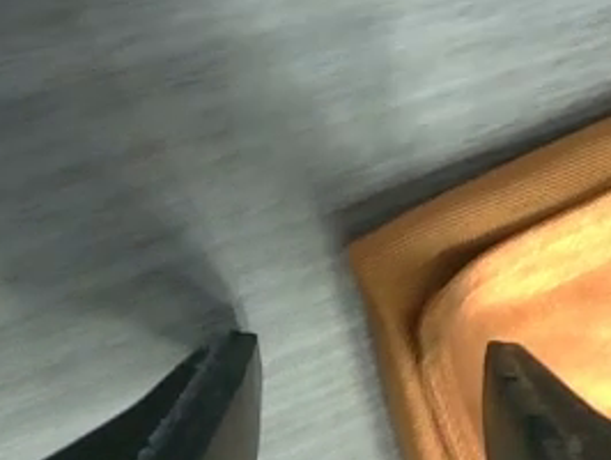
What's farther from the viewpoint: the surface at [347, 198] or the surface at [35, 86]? The surface at [347, 198].
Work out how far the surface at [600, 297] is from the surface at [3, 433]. 11.5 cm.
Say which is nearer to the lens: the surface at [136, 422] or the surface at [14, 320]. The surface at [136, 422].
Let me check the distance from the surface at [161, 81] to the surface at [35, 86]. 1.6 cm.
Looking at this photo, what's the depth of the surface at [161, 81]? 11.9 cm.
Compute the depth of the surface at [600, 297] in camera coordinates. 18.1 cm.
